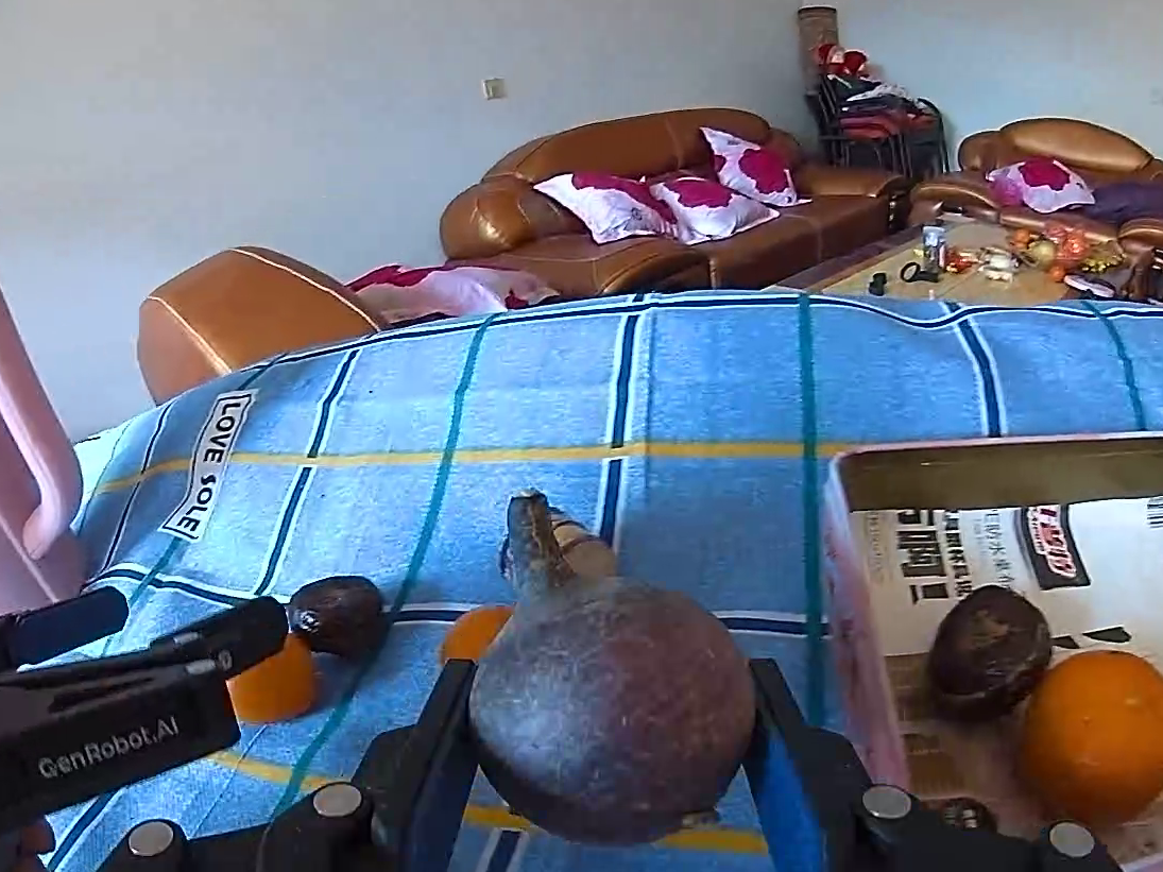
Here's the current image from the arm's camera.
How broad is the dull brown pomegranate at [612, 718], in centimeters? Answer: Approximately 4.3 cm.
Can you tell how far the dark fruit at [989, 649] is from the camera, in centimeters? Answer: Approximately 14.8 cm.
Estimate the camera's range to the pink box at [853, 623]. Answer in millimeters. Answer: Approximately 153 mm.
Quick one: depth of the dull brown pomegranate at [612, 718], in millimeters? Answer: Approximately 88 mm.
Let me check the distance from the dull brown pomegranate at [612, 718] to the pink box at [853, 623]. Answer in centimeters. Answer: Approximately 8.9 cm.
